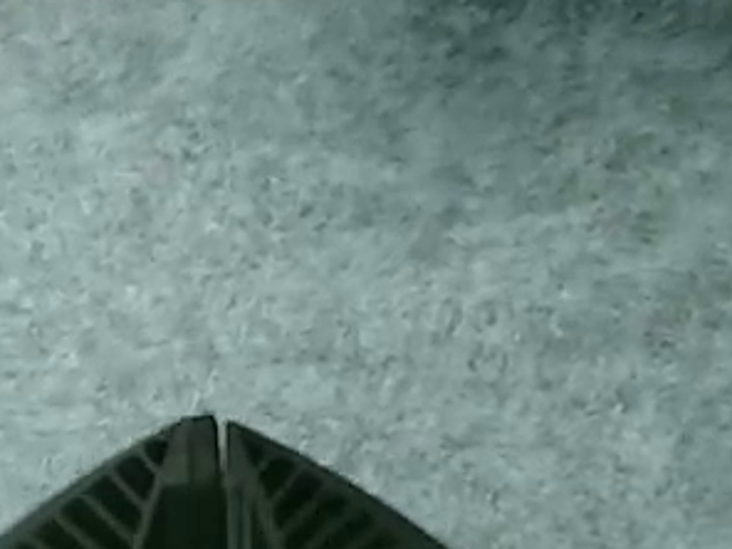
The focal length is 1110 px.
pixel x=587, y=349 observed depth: 20.0 centimeters
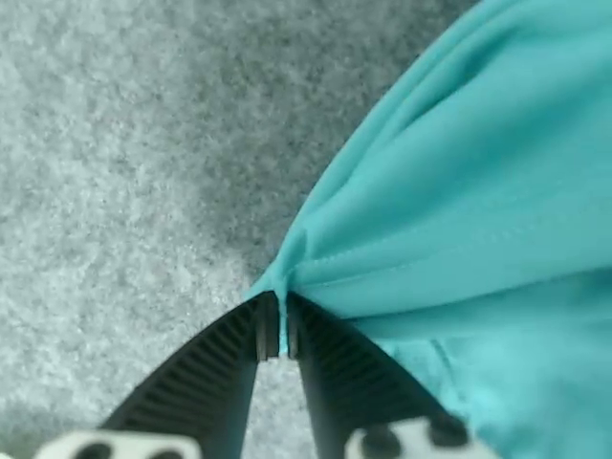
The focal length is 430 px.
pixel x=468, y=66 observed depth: 9.8 centimeters
